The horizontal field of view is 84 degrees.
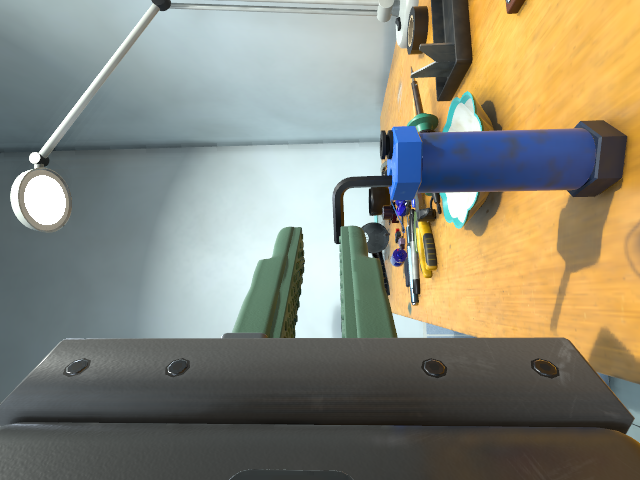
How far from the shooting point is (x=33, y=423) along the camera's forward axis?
0.061 metres

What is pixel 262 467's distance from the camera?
0.052m

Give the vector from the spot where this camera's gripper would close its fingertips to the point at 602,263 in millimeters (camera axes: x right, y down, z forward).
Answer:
(135, 9, 6)

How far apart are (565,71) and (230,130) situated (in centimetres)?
121.2

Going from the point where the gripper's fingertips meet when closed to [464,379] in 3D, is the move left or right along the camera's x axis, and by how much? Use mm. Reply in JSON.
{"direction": "right", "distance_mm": 26}

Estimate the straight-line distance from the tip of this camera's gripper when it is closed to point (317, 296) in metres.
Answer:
1.130

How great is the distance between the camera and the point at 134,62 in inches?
35.78

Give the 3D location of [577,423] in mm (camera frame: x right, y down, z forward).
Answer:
(43, 30, 58)

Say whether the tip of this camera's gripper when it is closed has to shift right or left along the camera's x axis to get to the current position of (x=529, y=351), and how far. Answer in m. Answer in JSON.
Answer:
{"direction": "right", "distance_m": 0.041}

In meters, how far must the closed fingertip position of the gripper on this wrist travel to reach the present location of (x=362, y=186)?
0.039

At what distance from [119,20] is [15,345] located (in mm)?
1241

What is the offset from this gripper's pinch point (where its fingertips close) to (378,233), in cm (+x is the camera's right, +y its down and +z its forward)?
(16.4, -2.1, 83.0)

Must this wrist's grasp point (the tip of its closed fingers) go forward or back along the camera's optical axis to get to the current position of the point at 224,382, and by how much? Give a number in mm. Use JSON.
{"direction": "back", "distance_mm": 97}

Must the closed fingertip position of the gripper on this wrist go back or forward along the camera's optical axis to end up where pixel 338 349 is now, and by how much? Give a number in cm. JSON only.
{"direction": "back", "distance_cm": 9.1}

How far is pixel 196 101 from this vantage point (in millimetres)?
1089

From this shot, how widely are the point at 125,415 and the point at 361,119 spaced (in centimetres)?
123.2

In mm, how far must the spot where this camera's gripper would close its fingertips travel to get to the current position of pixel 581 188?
126

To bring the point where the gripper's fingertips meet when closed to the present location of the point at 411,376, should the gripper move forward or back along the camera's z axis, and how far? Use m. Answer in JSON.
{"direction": "back", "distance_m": 0.097}

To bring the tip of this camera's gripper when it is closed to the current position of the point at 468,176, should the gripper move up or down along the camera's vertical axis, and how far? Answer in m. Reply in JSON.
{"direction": "up", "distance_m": 0.032}

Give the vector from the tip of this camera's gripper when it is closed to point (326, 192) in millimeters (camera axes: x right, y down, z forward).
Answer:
(24, -182, 1174)
